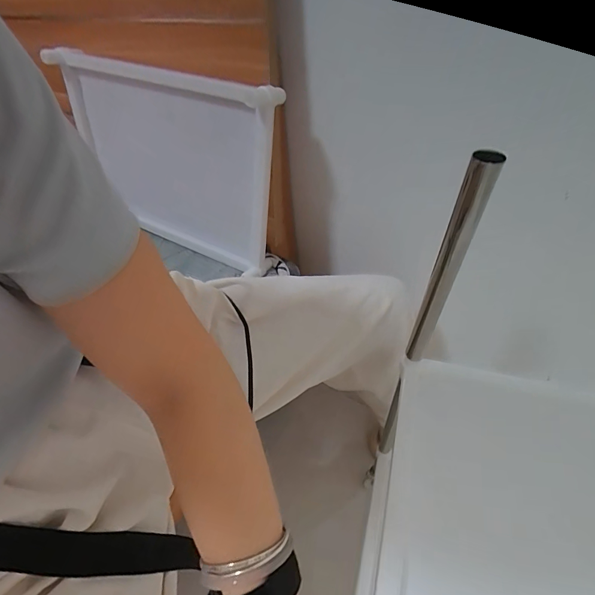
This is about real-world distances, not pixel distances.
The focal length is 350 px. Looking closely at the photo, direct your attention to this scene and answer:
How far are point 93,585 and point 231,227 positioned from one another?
505 mm

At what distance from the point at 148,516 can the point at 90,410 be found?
0.123 m

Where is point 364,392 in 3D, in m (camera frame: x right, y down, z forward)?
(0.119, 0.168, 0.613)

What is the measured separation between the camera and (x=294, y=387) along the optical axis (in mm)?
482

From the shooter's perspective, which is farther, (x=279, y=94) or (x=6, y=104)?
(x=279, y=94)

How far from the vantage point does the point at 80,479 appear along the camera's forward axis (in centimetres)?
28.9

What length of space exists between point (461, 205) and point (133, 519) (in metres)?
0.397

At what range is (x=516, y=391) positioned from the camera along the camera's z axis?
16.65 inches

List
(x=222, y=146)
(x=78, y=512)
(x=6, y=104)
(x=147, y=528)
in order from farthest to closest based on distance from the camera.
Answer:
(x=222, y=146)
(x=147, y=528)
(x=78, y=512)
(x=6, y=104)

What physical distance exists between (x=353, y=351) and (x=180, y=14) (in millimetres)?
518

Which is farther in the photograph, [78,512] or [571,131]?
[78,512]

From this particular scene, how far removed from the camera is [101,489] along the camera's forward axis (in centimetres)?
29.7

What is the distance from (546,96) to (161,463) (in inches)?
16.67

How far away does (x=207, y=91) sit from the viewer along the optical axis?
52.0 centimetres

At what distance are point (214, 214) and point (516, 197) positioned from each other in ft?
1.592

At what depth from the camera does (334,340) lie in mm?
489

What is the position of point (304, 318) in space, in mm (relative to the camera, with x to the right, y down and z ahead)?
(10, 28, 464)

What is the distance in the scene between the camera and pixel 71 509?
0.284 meters

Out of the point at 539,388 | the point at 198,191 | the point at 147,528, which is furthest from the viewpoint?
the point at 198,191

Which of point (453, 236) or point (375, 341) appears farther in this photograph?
point (375, 341)

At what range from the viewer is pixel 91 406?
0.299 m

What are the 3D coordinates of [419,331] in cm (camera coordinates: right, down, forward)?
(14.3, 3.9, 40.5)

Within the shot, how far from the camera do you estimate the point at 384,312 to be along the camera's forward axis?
0.498 metres
